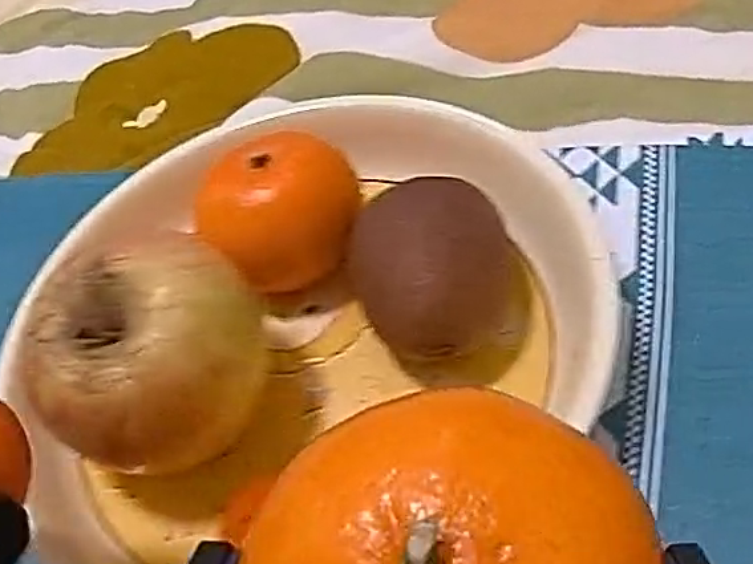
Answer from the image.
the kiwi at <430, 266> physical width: 4.8 cm
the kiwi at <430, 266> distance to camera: 23.2 cm
